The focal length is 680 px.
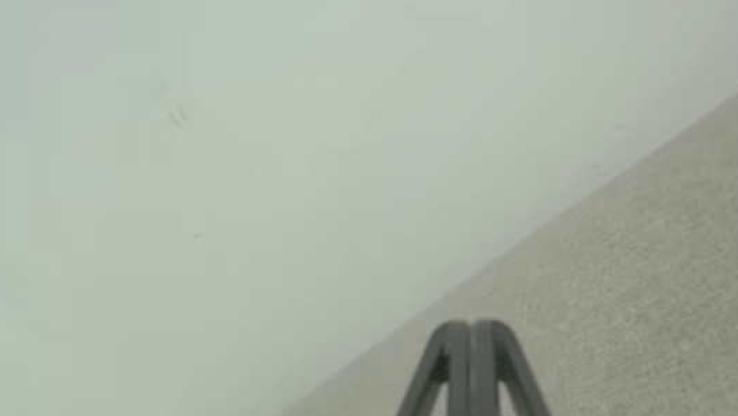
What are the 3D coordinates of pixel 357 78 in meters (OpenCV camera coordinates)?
(-0.008, -0.116, 0.643)

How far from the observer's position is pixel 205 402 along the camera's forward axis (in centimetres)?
90.7

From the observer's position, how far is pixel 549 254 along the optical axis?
16.99 inches

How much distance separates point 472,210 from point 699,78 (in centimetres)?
23.9

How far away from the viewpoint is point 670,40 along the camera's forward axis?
1.828ft

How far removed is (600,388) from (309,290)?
518 mm

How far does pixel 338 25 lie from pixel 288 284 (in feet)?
0.96

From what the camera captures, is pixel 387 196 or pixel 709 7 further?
pixel 387 196

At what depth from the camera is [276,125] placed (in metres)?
0.69

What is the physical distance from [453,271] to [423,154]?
5.17 inches

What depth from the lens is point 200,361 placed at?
0.87 m

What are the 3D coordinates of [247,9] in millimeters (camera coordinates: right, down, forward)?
(-103, -171, 639)

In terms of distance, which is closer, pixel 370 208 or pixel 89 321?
pixel 370 208

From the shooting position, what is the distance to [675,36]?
0.55 metres

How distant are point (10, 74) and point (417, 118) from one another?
40.5cm

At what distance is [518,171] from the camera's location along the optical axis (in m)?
0.64

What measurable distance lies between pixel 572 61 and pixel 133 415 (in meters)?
0.75

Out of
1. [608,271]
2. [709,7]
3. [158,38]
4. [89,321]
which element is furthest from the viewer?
[89,321]

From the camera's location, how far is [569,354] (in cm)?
32.0

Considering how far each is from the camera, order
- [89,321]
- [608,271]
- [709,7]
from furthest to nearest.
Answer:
[89,321] > [709,7] > [608,271]

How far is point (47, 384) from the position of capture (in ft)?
3.16

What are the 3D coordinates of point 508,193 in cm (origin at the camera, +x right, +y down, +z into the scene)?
(13.7, -1.5, 65.5)

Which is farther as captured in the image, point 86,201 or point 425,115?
point 86,201
